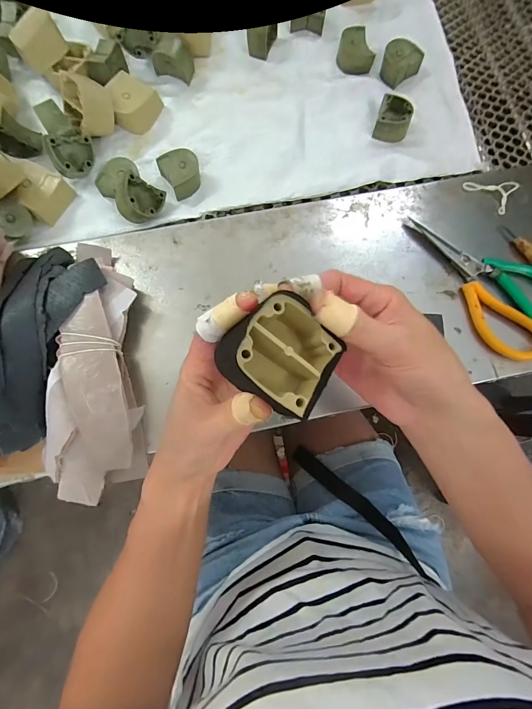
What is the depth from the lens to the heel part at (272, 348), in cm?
19.2
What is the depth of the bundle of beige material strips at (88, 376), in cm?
30.5
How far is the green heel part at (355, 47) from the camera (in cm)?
42.3
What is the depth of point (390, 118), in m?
0.390
